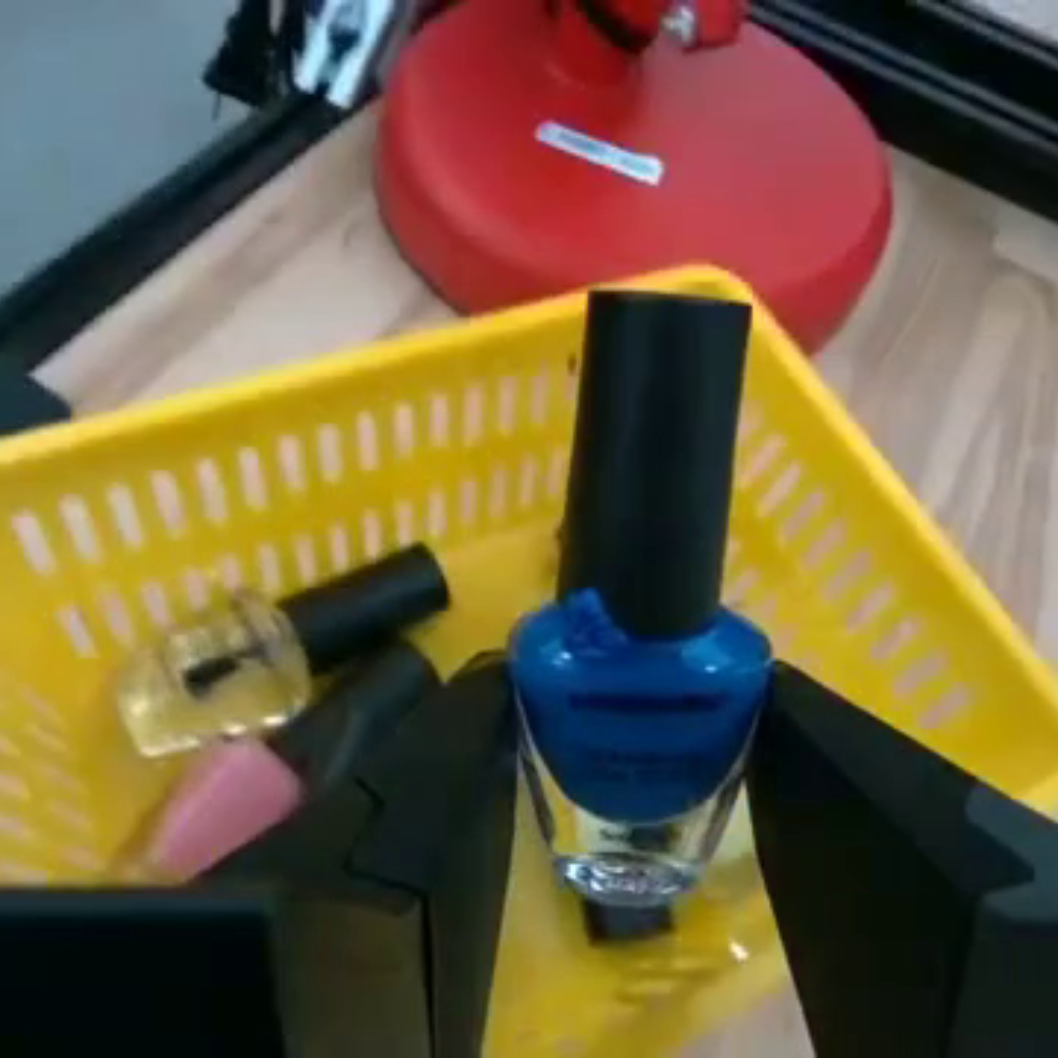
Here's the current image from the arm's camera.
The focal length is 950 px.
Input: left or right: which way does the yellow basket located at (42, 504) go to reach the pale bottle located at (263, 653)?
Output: Right
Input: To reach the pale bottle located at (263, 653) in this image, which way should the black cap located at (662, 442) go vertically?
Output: Down
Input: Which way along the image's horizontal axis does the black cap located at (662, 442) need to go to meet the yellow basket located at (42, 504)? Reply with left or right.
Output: Left
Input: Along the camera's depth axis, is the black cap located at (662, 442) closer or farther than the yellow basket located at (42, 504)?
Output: Closer
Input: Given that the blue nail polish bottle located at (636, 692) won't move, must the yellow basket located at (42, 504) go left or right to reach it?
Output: Right
